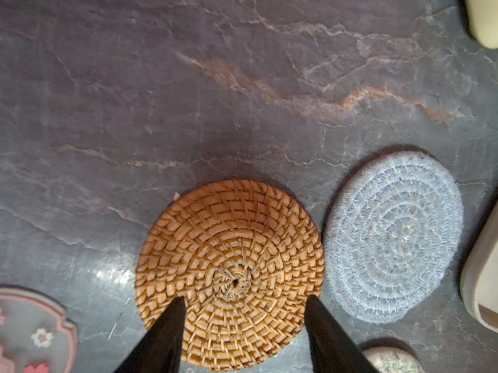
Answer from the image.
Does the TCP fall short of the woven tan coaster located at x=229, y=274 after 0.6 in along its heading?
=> Yep.
